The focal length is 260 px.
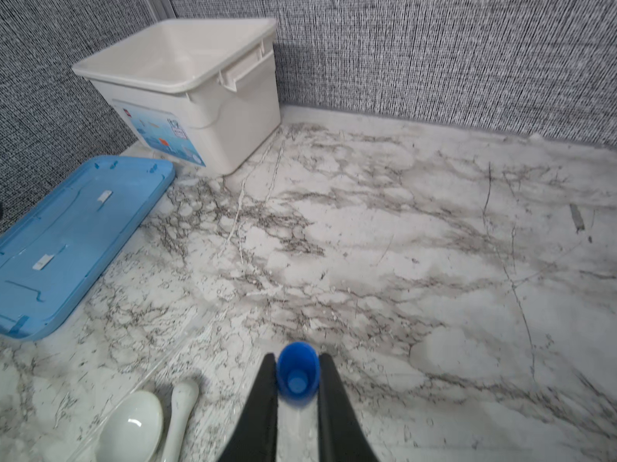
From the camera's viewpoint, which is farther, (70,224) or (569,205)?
(70,224)

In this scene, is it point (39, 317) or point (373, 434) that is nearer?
point (373, 434)

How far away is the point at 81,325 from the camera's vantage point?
1.099ft

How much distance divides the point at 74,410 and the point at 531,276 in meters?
0.518

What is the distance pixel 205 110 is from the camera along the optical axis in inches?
14.42

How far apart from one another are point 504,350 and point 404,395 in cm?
10.6

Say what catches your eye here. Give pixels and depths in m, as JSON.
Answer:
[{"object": "blue-capped tube", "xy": [297, 379], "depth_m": 0.090}]

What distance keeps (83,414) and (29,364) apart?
0.118 metres

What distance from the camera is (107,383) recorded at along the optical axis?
0.288m

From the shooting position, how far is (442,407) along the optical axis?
0.242 meters

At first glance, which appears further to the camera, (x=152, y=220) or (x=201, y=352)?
(x=152, y=220)

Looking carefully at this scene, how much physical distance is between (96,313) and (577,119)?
761 millimetres

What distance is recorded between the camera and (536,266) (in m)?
0.303

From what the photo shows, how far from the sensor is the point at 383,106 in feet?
1.792

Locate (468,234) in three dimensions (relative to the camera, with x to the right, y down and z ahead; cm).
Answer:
(20.2, 0.4, 33.8)

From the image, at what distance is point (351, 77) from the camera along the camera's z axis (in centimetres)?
53.8

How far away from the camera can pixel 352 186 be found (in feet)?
1.361

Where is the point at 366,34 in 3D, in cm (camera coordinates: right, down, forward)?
(10.6, -34.3, 47.3)
